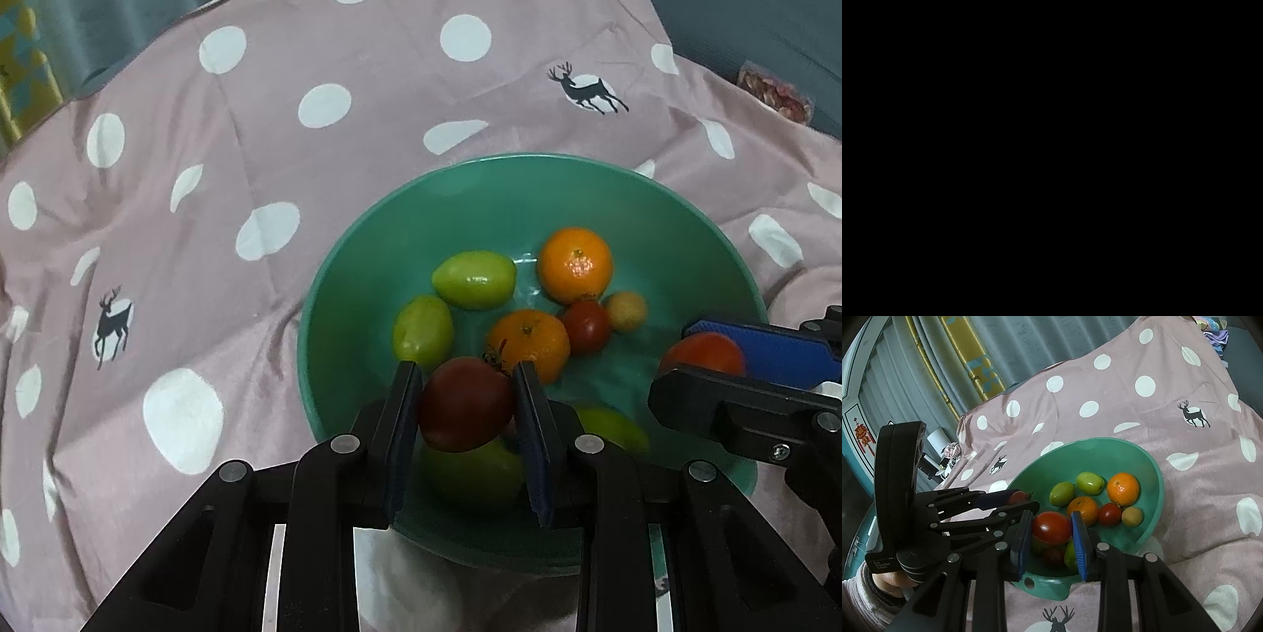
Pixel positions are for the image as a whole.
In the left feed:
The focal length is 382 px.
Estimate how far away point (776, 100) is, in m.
0.354
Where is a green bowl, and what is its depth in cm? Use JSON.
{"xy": [361, 284], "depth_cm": 19.1}
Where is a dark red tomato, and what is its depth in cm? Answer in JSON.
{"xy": [466, 403], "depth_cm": 10.3}
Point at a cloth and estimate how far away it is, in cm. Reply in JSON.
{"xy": [224, 160], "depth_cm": 36.7}
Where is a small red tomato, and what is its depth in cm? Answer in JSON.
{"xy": [586, 325], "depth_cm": 19.6}
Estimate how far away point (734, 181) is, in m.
0.328
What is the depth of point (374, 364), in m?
0.197
